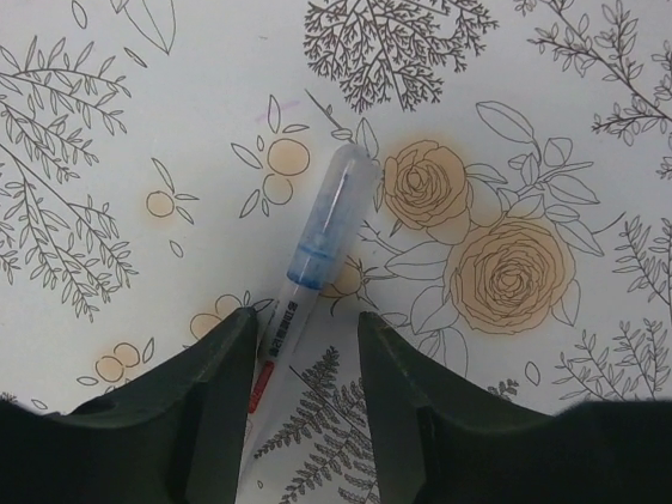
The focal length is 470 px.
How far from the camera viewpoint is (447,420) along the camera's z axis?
62mm

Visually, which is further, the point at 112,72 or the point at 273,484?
the point at 273,484

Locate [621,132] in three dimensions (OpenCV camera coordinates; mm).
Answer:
(87, -37, 147)

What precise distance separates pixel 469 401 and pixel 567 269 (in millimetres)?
97

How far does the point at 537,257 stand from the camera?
0.505 ft

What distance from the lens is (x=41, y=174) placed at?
0.137 metres

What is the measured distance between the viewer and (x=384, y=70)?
139 millimetres

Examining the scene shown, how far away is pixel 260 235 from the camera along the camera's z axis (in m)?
0.146

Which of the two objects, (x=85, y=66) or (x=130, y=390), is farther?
(x=85, y=66)

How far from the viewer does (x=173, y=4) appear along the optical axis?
13.1 cm

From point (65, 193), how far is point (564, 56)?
15.5 cm

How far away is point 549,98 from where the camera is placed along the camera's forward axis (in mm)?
144

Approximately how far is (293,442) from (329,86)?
0.386 ft

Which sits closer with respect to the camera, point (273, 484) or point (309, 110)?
point (309, 110)

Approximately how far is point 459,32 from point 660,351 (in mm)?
125

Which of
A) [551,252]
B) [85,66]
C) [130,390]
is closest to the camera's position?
[130,390]

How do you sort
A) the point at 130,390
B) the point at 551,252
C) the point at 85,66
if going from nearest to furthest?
the point at 130,390 < the point at 85,66 < the point at 551,252

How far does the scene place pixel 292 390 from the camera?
6.20 inches

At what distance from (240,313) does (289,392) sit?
0.039 m

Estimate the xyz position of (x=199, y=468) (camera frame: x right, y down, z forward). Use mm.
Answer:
(-22, 34, 72)

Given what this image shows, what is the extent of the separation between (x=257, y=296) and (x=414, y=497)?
92mm

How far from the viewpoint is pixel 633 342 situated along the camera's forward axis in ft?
0.533

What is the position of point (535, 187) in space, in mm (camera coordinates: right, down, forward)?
(62, -20, 149)
